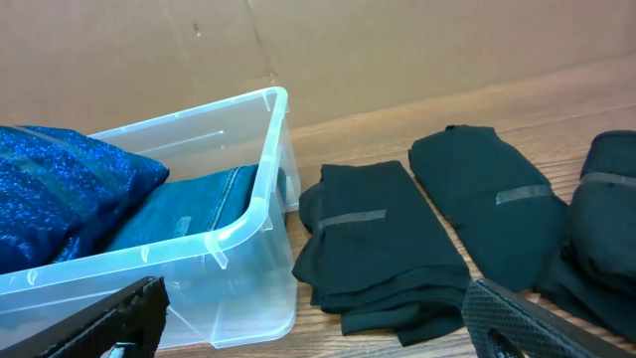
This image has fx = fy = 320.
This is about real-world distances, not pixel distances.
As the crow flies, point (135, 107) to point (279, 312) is 21 inches.
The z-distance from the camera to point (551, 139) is 16 inches.
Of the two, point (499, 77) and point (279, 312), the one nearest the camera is point (279, 312).
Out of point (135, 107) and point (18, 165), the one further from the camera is point (135, 107).
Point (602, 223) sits 9 inches from the camera.
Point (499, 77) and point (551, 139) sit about 9 inches from each other.
